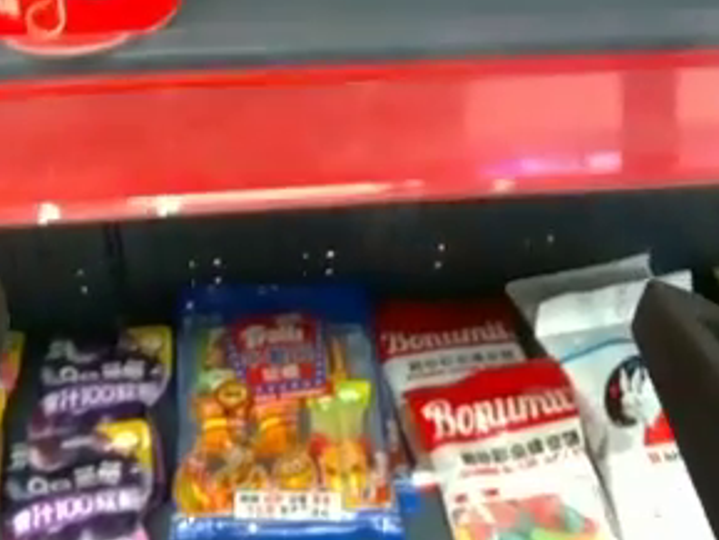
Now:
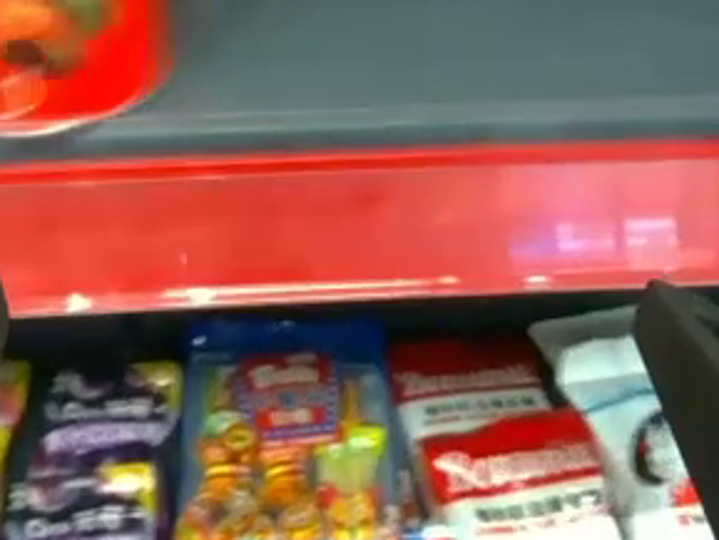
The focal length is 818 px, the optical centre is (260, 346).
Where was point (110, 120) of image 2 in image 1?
[133, 41]
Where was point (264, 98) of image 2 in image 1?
[277, 20]
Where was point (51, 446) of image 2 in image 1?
[48, 408]
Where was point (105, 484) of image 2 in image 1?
[103, 442]
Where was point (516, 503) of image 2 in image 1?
[499, 447]
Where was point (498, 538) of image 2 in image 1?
[483, 480]
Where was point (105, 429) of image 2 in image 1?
[101, 390]
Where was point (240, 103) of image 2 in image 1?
[255, 24]
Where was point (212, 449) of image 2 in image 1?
[207, 404]
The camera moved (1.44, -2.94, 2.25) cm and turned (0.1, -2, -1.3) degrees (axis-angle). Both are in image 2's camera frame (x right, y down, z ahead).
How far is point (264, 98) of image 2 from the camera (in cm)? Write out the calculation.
Same point in image 1: (277, 20)
Lens distortion: small
Corrected for the turn = (277, 20) rotated by (-0.1, 2, 1.3) degrees = (313, 22)
Shift in y = 22 − 98 = -76 px
Pixels from centre = 22 − 346 = -324 px
Depth = (focal length × move down − pixels from centre × move ahead) / shift = (818 × (-2.94) − (-324) × 2.25) / (-76) = (-2404.92 − (-729)) / (-76) = -1675.92 / (-76) = 22.1 cm
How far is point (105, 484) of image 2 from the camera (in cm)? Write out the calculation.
Same point in image 1: (103, 442)
Lens distortion: small
Corrected for the turn = (103, 442) rotated by (-0.1, 2, 1.3) degrees = (130, 440)
Shift in y = 440 − 484 = -44 px
Pixels from centre = 440 − 346 = 94 px
Depth = (focal length × move down − pixels from centre × move ahead) / shift = (818 × (-2.94) − 94 × 2.25) / (-44) = (-2404.92 − 211.5) / (-44) = -2616.42 / (-44) = 59.5 cm
